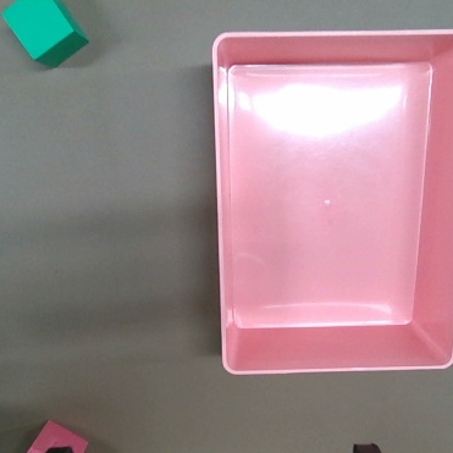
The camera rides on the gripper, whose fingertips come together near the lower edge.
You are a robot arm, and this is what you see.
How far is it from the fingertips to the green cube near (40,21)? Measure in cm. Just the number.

44.5

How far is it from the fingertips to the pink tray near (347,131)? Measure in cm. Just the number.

43.4

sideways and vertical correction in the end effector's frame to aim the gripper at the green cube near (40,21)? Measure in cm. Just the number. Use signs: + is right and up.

(-17.8, 26.8)

